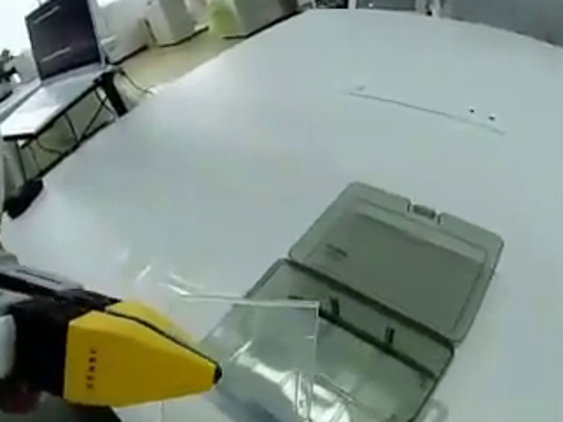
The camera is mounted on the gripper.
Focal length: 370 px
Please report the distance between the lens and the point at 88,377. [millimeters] Approx. 88 mm.
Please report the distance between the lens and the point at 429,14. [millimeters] Approx. 1852 mm.
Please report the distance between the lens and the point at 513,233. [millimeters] Approx. 336 mm.
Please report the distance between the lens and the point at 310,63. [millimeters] Approx. 763 mm.
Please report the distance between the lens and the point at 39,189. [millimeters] Approx. 620 mm.
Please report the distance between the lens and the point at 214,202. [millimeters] Approx. 463 mm.
